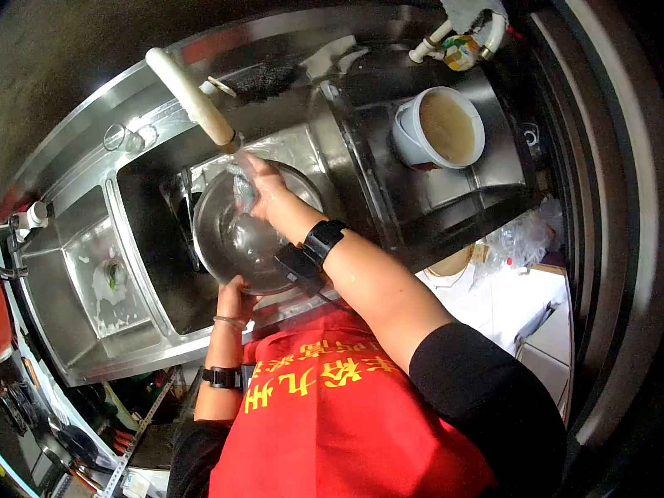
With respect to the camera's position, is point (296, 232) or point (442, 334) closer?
point (442, 334)

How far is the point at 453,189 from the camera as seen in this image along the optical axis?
0.848 m

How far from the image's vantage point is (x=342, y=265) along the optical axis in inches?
12.23

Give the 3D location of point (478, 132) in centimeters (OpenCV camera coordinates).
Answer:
(45.0, -34.5, 61.5)

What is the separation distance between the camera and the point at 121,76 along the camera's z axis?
0.803 feet

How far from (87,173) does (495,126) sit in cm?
134.4

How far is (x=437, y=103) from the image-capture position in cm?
62.3

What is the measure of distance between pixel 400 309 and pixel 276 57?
511 mm

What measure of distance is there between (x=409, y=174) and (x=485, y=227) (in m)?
0.330

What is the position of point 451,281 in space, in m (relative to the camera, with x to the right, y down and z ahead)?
(0.566, 0.156, 1.103)

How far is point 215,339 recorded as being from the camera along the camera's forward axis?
1.226ft

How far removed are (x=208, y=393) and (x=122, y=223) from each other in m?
0.400

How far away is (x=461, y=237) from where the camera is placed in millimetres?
604

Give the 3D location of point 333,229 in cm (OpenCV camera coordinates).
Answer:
(0.2, -2.5, 32.7)

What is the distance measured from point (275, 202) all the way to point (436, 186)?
2.227ft

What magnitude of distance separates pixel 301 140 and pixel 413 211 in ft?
1.451

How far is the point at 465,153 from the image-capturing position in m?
0.640

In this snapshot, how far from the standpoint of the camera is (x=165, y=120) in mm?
401

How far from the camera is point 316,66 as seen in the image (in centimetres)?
45.1
